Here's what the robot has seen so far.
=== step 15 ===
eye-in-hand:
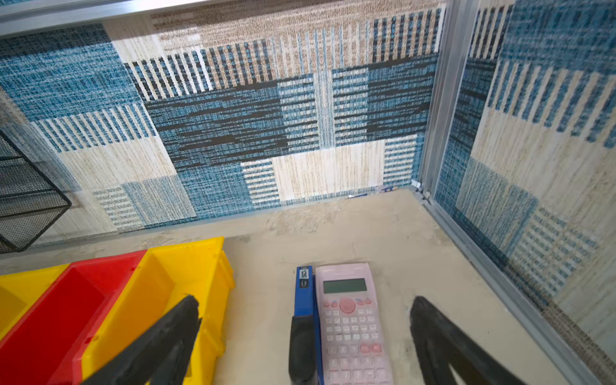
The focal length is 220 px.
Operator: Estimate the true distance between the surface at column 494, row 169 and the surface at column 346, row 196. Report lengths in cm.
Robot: 28.1 centimetres
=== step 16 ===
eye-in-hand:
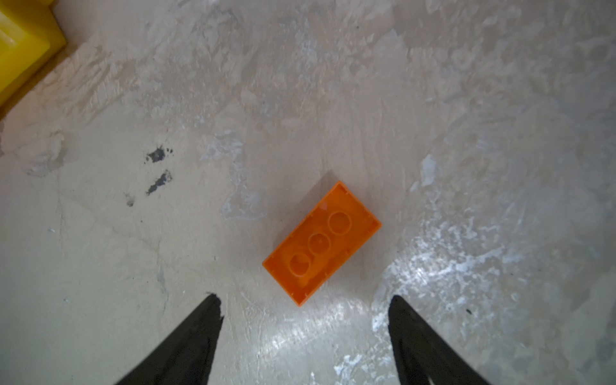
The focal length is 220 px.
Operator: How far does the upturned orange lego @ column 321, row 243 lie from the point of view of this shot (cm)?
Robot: 12.1 centimetres
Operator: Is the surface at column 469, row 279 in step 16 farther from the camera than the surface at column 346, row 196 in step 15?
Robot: no
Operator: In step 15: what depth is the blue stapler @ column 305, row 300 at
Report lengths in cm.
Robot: 27.3 centimetres
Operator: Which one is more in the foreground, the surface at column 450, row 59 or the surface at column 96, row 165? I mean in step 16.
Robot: the surface at column 450, row 59
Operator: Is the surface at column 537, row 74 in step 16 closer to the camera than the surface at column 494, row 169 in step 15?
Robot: yes
